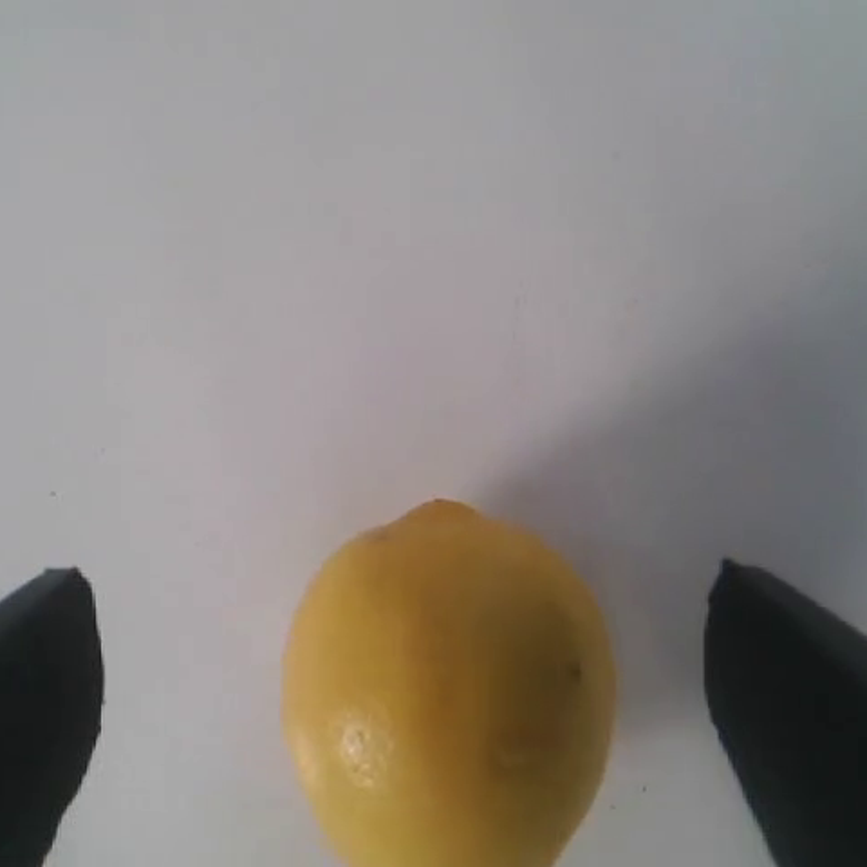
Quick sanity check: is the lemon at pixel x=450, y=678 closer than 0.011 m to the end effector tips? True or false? false
